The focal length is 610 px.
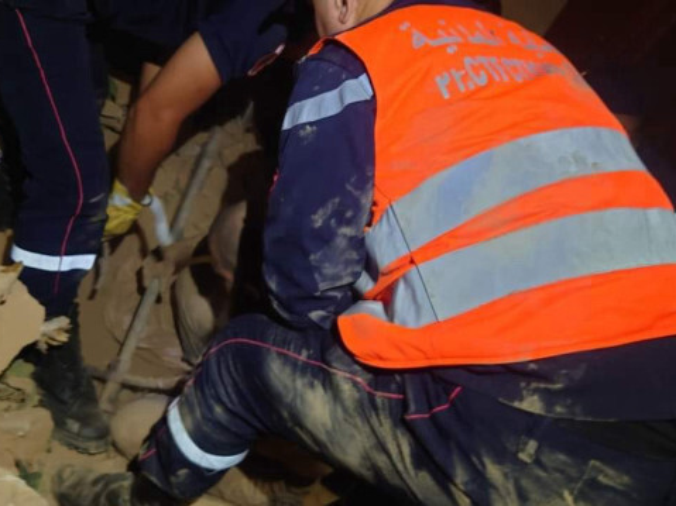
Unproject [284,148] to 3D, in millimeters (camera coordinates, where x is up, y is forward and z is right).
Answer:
(243, 1415, -125)

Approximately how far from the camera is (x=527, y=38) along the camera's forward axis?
5.09 ft

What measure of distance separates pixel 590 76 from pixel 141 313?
237 centimetres

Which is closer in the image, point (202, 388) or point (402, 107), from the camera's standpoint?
point (402, 107)

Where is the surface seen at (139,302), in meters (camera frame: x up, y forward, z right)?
(-0.22, 2.70, -0.89)

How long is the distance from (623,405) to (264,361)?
0.81 meters

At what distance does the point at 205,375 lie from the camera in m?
1.66

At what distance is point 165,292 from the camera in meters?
2.70

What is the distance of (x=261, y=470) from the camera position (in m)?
2.26

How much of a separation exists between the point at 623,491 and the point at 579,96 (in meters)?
0.86

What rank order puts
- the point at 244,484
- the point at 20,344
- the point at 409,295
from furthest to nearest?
the point at 244,484 → the point at 20,344 → the point at 409,295

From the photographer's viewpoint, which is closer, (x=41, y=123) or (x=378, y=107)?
(x=378, y=107)

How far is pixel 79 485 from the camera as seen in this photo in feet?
7.18

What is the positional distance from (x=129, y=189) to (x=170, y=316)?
2.26 feet

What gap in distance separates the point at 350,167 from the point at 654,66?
2.33 meters

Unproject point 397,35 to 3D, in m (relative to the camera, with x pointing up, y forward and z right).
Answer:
(0.48, 1.35, 0.13)

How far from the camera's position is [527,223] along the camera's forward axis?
1.22m

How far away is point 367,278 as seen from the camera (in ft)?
5.08

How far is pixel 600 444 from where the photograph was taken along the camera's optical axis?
1172mm

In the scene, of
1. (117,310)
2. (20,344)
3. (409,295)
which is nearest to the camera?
(409,295)

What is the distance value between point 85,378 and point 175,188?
1082 millimetres

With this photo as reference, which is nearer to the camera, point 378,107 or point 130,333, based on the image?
point 378,107

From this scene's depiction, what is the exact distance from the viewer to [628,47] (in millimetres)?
2946
